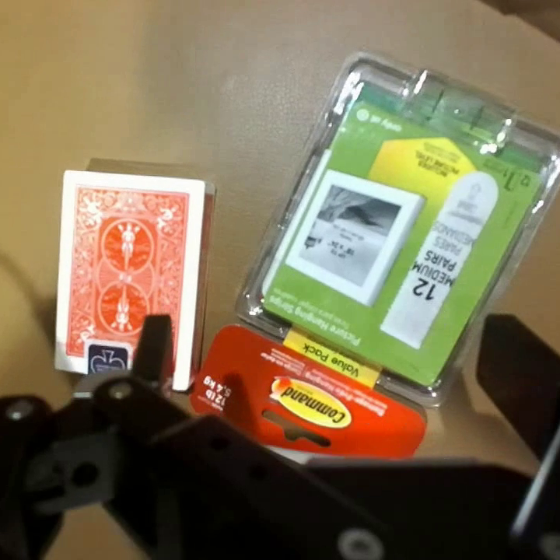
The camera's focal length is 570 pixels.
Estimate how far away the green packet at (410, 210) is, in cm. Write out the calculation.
Actual span ≈ 12.3 cm
Opposite edges: (340, 353), (471, 89)
Span in the image = √((471 − 340)² + (353 − 89)²) = 295 px
Depth = focal length × actual span ÷ span in the image = 570 × 12.3 ÷ 295 = 23.8 cm
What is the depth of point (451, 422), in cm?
25.6
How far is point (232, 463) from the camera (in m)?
0.087
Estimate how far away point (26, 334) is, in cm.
32.2
